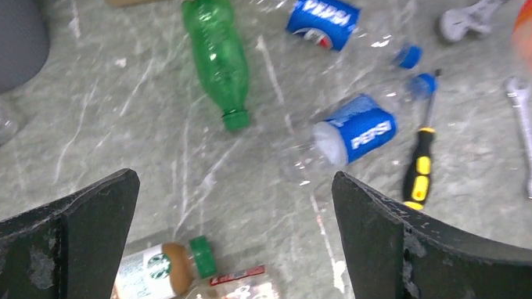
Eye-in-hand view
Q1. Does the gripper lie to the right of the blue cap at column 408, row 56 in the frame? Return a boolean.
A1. False

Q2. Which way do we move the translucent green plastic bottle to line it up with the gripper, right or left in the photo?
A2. Right

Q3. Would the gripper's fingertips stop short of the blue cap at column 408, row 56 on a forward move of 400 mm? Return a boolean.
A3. False

